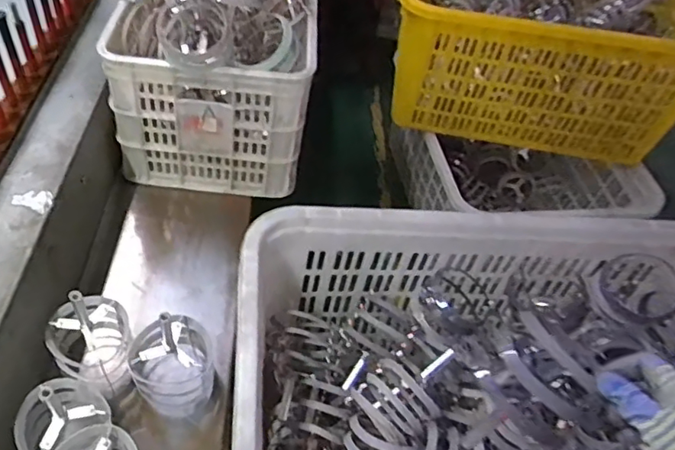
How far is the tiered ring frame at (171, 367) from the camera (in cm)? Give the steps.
Endpoints: (170, 314), (171, 419)
Actual span ≈ 14.8 cm
Apparent span = √((171 − 170)² + (419 − 314)²) = 105 px
Focal length ≈ 560 px
Distance = focal length × actual span / apparent span = 560 × 14.8 / 105 = 78.9 cm
